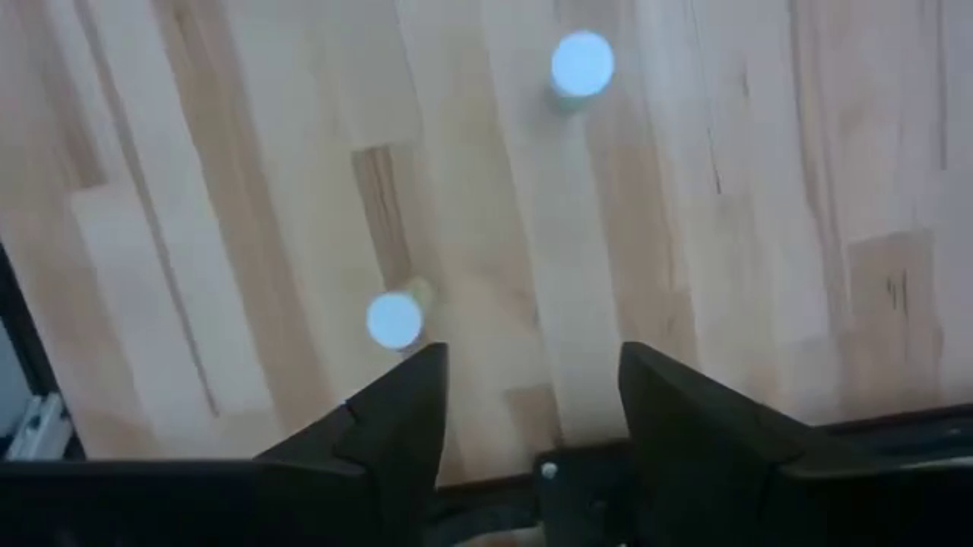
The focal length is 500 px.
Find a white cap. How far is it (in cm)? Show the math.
Position in the image: (583, 61)
Edge pixels: (582, 31), (582, 96)
Span in the image = 96 - 31 = 65 px
Physical span ≈ 2.6 cm
Depth = focal length * physical span / span in the image = 500 * 2.6 / 65 = 20.0 cm
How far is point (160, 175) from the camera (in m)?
0.29
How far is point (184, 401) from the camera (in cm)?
31.7
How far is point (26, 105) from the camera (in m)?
0.29
